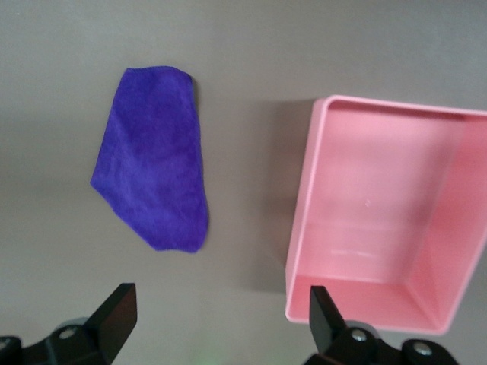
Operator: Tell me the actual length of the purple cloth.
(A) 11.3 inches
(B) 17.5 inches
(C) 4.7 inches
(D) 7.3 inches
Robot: A
